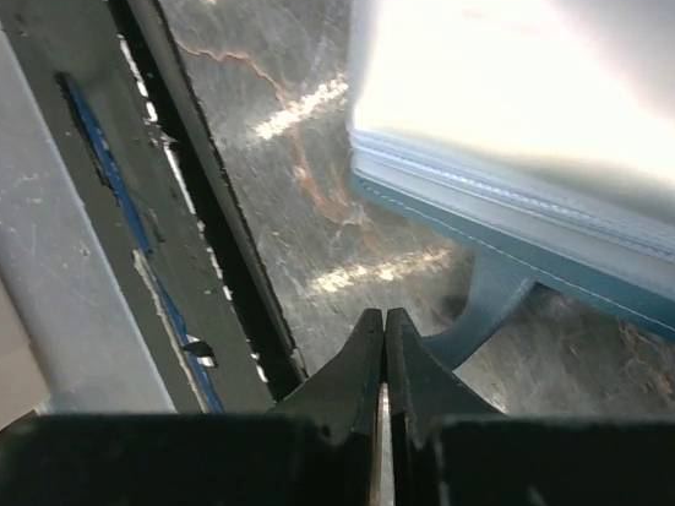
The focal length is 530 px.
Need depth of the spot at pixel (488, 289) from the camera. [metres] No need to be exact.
Roughly 0.13 m from the viewpoint.
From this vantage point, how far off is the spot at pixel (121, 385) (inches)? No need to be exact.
I'd estimate 16 in.
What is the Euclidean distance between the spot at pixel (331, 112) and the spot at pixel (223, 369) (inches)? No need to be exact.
My estimate is 6 in.
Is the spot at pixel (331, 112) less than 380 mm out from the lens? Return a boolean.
True
